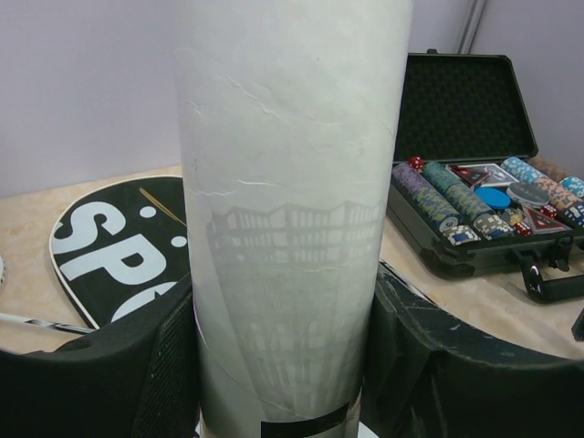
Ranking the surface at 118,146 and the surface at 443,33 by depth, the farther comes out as the surface at 443,33.
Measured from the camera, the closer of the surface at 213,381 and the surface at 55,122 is the surface at 213,381.
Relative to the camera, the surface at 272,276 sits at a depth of 87 mm.
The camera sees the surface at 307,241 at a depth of 85 mm.
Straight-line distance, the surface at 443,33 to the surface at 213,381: 919 mm.
